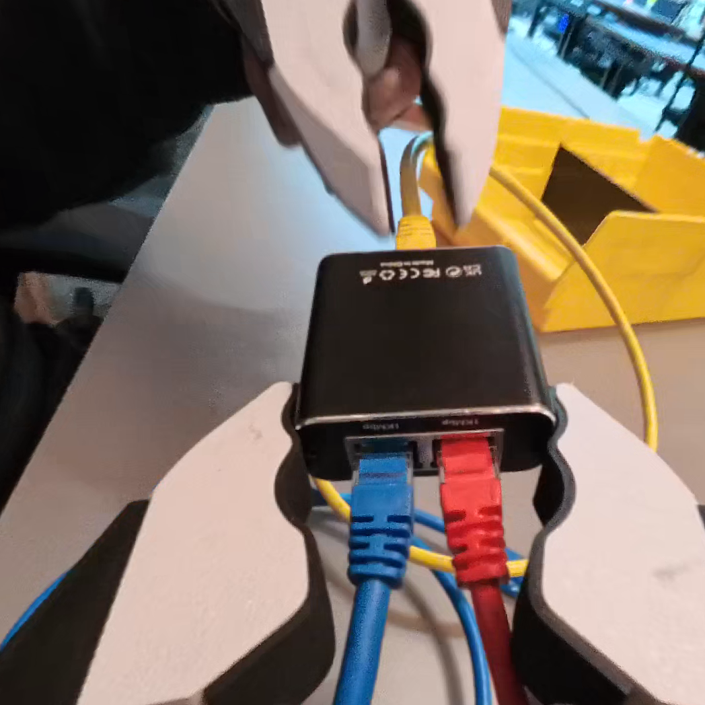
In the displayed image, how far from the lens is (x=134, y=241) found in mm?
451

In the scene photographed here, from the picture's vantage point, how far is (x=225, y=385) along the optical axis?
0.984 feet

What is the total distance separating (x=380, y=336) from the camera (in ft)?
0.389

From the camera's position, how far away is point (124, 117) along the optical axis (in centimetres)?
31.6

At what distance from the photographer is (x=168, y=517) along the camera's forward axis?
0.089m

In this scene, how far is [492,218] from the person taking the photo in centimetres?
42.7

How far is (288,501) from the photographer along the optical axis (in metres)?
0.095

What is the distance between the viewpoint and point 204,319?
1.127ft
